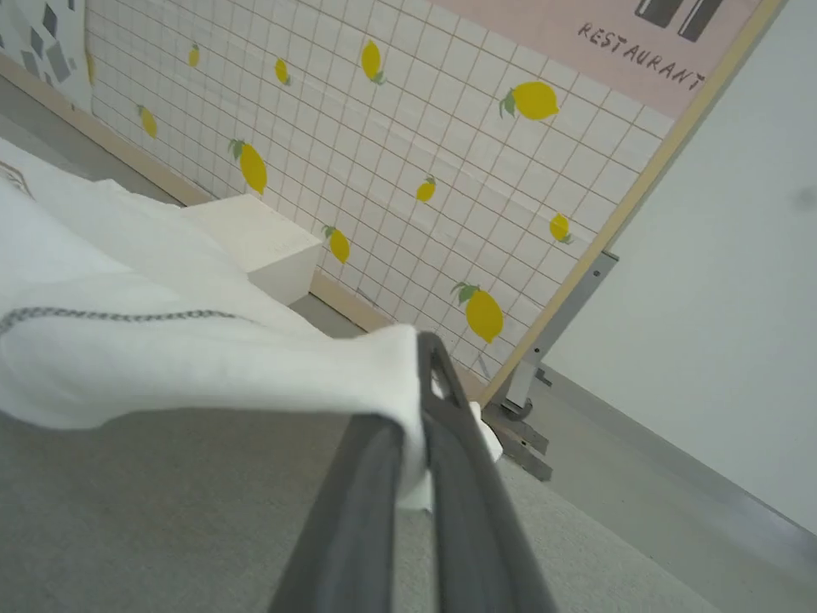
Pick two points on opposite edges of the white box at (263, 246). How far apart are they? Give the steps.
Real size ≈ 27.6 cm
Endpoints: (198, 204), (312, 278)
Apparent size = sqrt((312 - 198)^2 + (278 - 204)^2) = 136 px
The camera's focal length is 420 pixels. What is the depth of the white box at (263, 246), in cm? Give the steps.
Depth = focal length * real size / apparent size = 420 * 27.6 / 136 = 85.2 cm
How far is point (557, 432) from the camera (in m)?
0.921
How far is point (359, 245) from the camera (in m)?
0.869
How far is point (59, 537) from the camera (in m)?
0.180
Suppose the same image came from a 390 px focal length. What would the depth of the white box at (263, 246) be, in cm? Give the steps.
Depth = focal length * real size / apparent size = 390 * 27.6 / 136 = 79.1 cm
